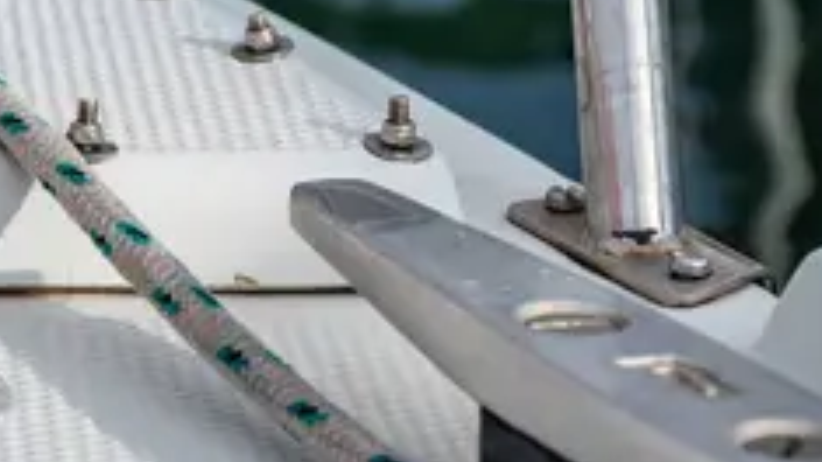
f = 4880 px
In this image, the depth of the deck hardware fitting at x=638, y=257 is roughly 1.23 meters.
